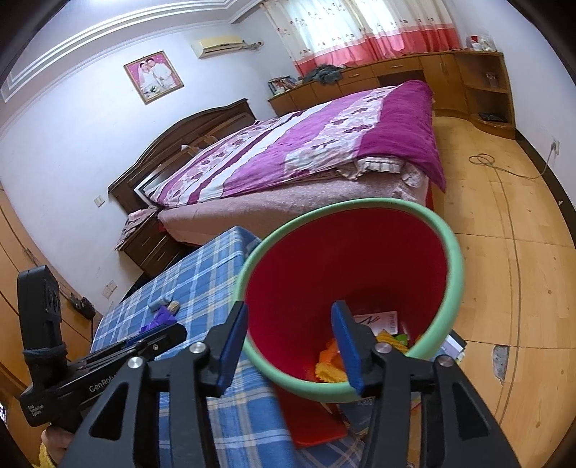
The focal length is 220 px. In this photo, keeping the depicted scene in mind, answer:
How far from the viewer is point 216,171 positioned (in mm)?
1482

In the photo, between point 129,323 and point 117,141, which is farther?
point 117,141

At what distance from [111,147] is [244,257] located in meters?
2.194

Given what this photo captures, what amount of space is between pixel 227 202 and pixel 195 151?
5.087ft

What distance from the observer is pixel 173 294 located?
392 millimetres

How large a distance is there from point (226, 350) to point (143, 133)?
2489mm

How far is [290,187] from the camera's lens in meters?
0.730

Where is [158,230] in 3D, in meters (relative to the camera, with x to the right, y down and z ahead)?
(-1.114, -0.166, 1.652)

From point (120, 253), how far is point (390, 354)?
227.8cm

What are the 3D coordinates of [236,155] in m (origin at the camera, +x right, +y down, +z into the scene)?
(-0.418, -0.755, 1.609)

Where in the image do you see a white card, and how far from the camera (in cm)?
(378, 320), 38.0 cm

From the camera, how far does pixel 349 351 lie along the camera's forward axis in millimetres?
84

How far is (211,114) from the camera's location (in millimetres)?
2169

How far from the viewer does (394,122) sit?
22.88 inches

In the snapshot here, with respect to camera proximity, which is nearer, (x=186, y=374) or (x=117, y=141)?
(x=186, y=374)

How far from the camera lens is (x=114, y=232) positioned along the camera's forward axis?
159.8 cm

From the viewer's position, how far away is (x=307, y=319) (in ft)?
1.203

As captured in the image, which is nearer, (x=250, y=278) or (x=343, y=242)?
(x=250, y=278)
